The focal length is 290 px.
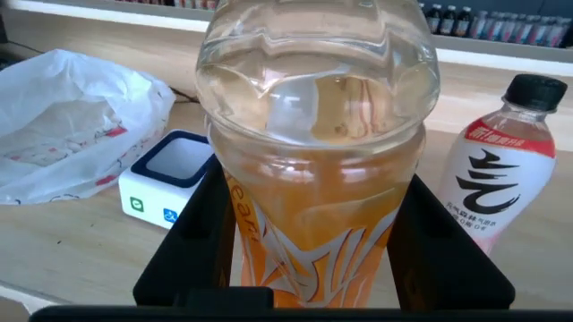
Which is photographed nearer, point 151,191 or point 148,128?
point 151,191

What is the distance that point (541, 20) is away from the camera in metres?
1.516

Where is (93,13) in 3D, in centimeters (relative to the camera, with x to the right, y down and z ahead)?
(-38.0, -29.5, 58.1)

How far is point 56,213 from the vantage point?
0.360 m

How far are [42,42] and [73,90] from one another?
370 millimetres

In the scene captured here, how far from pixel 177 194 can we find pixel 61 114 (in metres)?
0.405

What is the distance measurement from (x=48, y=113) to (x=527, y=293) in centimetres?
76.3

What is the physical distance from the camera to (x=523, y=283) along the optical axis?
327mm

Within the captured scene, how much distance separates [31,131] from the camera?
0.500m

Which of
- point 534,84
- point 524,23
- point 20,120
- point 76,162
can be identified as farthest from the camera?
point 524,23

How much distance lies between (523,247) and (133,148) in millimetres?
531

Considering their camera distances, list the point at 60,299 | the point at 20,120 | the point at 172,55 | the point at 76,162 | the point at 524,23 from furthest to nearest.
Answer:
the point at 524,23, the point at 172,55, the point at 20,120, the point at 76,162, the point at 60,299

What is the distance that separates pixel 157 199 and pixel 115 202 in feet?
0.346

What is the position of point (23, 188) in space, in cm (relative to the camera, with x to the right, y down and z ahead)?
(-30.0, 3.1, 33.6)

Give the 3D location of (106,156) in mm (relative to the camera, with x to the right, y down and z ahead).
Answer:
(-237, -6, 391)

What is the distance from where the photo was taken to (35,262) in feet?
1.001

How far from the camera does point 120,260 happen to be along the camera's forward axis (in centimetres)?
31.1

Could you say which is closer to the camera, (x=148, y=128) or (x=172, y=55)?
(x=148, y=128)

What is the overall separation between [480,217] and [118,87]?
59.3cm

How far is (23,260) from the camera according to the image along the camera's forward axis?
0.306 m

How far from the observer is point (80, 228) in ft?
1.129

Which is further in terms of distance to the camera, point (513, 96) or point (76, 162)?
point (76, 162)

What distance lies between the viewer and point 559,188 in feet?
1.529
